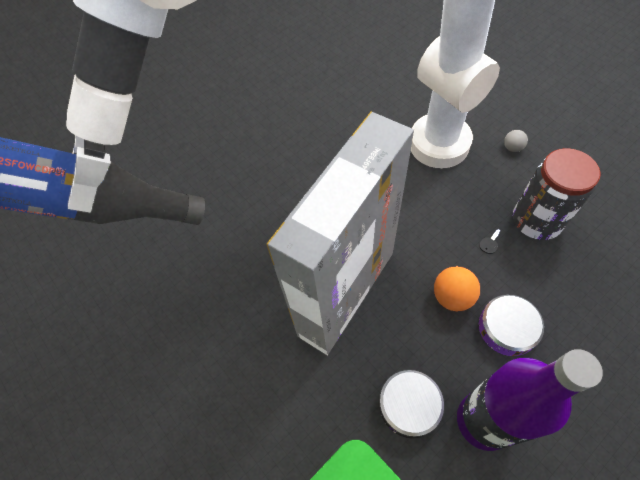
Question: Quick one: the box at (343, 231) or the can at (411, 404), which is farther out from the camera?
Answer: The can

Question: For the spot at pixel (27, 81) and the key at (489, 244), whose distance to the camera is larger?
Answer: The spot at pixel (27, 81)

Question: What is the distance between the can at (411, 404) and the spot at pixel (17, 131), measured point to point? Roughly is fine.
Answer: About 94 centimeters

